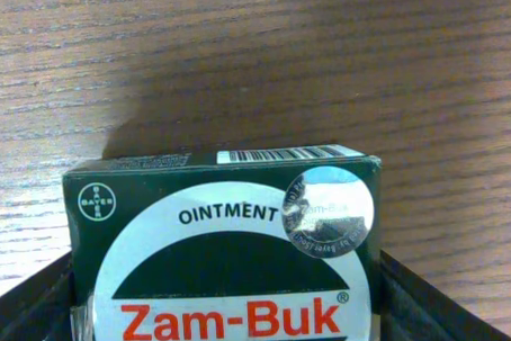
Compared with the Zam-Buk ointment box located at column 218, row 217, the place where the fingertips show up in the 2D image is lower.
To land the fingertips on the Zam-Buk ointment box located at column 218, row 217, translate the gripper 0 in to the left, 1 in up and 1 in back.
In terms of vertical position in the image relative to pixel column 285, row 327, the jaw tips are further up.
